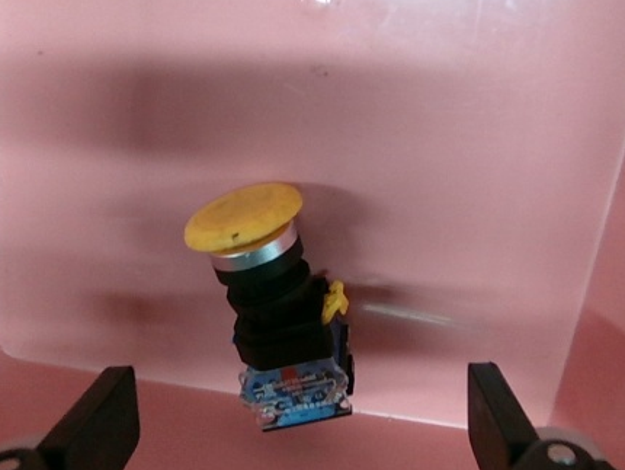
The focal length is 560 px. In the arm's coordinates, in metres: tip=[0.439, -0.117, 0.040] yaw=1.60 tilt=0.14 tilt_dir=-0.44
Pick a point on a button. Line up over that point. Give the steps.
Button: at (262, 293)
Spot straight below the gripper: (309, 345)
Offset right in the picture ≈ -0.014 m
Offset up in the picture ≈ 0.018 m
Picture right, in the arm's axes = (cos(yaw), sin(yaw)) = (cos(1.60), sin(1.60)) = (-0.029, 1.000)
Picture up, in the arm's axes = (-sin(yaw), cos(yaw)) = (-1.000, -0.029)
Move = offset right × picture right + offset up × picture up = -0.014 × (-0.029, 1.000) + 0.018 × (-1.000, -0.029) = (-0.018, -0.015) m
Target = tip + move = (0.439, -0.117) + (-0.018, -0.015) = (0.421, -0.132) m
Distance to move = √((-0.018)² + (-0.015)²) = 0.023 m
Lined up already (within 0.02 m)? 0.023 ≥ 0.02, so no
